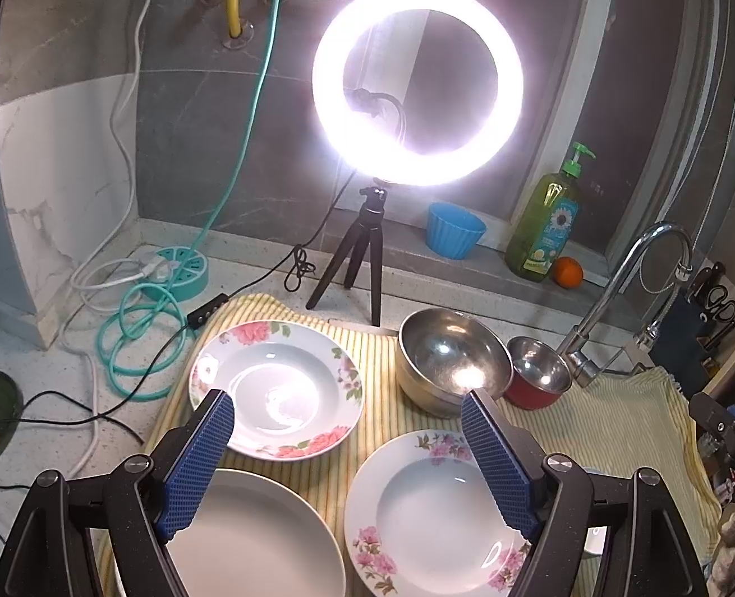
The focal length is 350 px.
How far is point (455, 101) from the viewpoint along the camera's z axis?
0.535m

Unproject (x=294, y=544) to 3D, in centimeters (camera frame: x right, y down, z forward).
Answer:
(-5.7, 20.2, 22.7)

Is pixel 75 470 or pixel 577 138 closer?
pixel 75 470

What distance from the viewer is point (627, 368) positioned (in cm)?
63.0

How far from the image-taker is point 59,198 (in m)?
0.302

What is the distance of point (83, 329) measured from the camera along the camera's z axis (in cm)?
35.9

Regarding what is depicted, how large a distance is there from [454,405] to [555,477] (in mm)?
271

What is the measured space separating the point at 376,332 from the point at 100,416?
39.6 centimetres

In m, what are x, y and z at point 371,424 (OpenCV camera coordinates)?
(0.005, 0.134, 0.351)

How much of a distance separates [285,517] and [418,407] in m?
0.200

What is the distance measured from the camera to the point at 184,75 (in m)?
0.391

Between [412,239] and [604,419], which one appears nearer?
[604,419]

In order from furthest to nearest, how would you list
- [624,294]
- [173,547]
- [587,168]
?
1. [624,294]
2. [587,168]
3. [173,547]

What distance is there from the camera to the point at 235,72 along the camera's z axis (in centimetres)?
39.9

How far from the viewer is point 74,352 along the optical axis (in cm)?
32.7

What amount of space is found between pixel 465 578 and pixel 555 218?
562 mm

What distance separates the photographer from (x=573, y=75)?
0.472m

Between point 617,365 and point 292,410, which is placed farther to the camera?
point 617,365

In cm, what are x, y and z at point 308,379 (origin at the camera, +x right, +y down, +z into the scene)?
(-6.6, 9.1, 37.8)

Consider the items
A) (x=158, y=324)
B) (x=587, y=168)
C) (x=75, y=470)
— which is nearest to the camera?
(x=75, y=470)

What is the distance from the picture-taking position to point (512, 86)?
13.35 inches

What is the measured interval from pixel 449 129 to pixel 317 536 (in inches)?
25.00

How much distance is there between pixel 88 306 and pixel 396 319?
1.620ft
